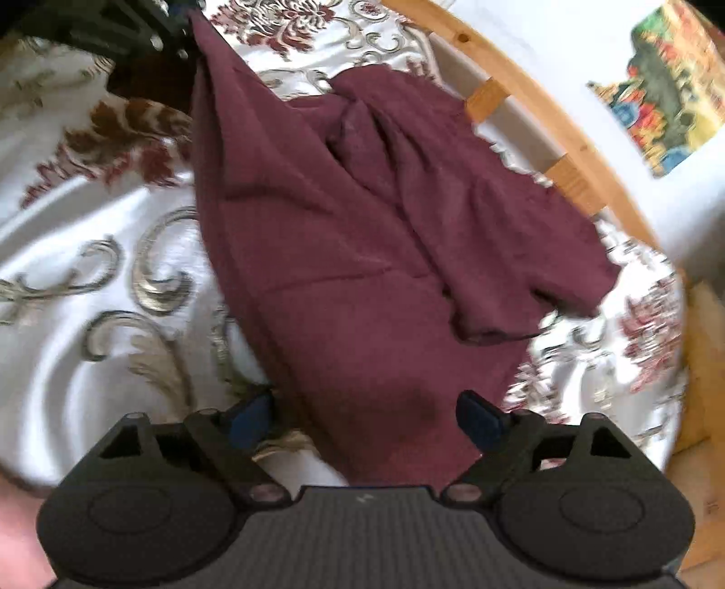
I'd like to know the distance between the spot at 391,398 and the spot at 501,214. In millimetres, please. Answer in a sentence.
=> The spot at 501,214 lies at a distance from the spot at 391,398 of about 265 millimeters.
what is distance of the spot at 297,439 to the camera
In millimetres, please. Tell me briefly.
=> The depth at the spot at 297,439 is 137 millimeters.
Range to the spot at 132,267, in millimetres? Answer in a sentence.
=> The range from the camera to the spot at 132,267 is 145 millimeters.
